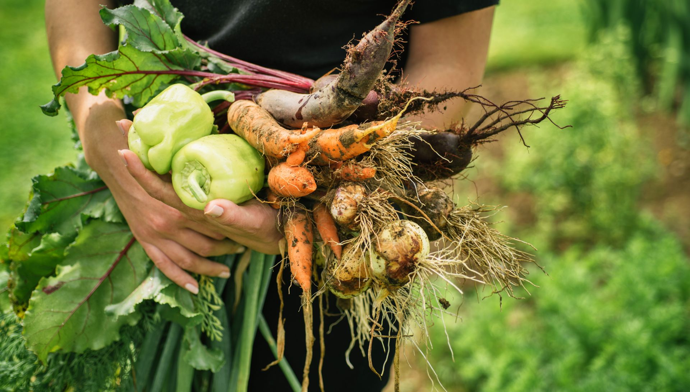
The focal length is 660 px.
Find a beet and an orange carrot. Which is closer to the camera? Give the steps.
Beet: at (437, 154), depth ≈ 64.0 cm
Orange carrot: at (347, 141), depth ≈ 58.0 cm
Depths: 58.0 < 64.0
Closer: orange carrot
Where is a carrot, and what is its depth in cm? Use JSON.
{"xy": [264, 130], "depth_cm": 59.6}
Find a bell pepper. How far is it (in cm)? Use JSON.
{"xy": [172, 125], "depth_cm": 58.1}
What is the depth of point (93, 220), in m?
0.692
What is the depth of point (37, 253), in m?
0.700
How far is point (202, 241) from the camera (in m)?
0.642
